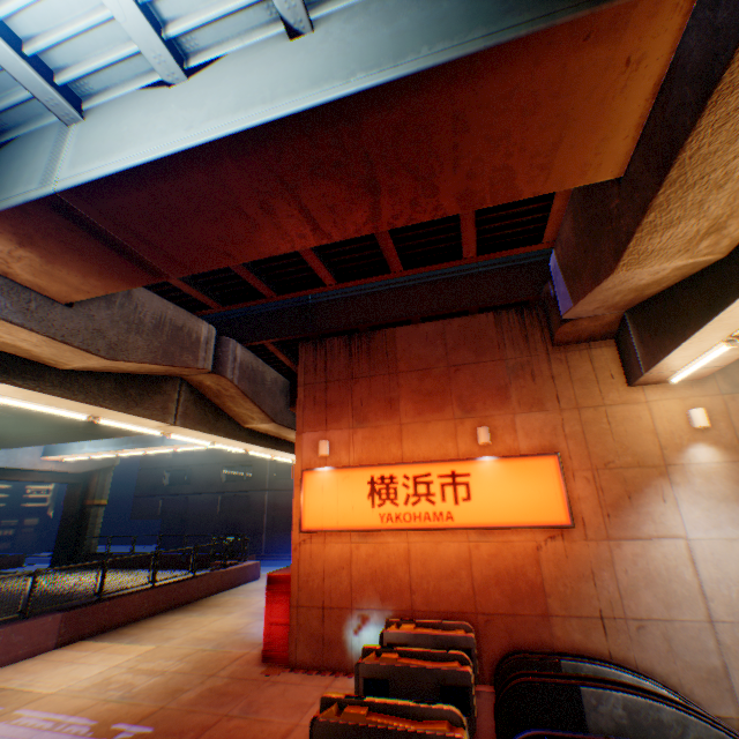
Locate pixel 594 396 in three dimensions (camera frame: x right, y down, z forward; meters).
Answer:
(5.60, 0.68, 9.21)

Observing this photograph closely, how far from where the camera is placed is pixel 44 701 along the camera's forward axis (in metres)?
7.87

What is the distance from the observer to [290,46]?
4367mm

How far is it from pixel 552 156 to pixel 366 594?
9.74m

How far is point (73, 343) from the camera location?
287 inches

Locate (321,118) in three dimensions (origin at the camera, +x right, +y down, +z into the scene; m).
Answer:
(-0.52, -2.74, 4.03)

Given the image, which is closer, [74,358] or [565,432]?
[74,358]

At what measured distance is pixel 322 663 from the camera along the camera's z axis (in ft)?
29.5

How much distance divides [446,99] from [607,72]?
159 cm

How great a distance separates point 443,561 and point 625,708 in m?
4.02

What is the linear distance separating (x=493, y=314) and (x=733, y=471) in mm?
6306

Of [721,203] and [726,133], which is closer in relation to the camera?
[726,133]

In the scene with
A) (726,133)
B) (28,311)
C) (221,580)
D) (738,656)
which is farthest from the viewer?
(221,580)

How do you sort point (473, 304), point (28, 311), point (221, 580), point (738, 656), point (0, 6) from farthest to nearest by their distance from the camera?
point (221, 580)
point (473, 304)
point (738, 656)
point (28, 311)
point (0, 6)

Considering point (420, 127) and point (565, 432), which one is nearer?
point (420, 127)

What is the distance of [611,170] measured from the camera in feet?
15.7

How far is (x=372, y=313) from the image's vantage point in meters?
11.9

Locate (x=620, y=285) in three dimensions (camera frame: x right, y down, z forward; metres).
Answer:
(4.25, -1.42, 6.26)

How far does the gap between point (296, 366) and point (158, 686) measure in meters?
9.87

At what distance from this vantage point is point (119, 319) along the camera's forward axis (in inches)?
328

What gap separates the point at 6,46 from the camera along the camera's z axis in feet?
14.3

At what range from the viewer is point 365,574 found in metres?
9.37

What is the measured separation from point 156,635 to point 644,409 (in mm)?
15689
